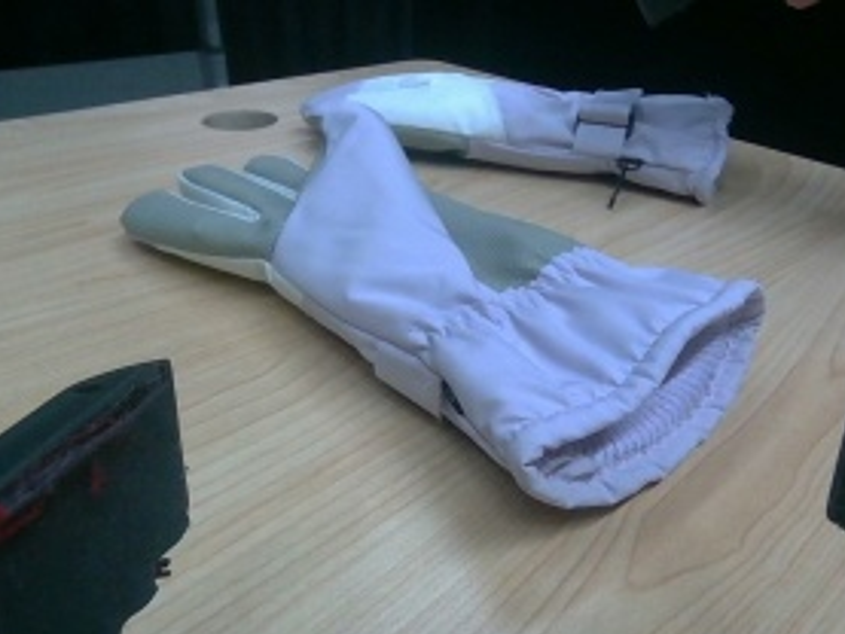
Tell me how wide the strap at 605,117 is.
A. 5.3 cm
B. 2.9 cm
B

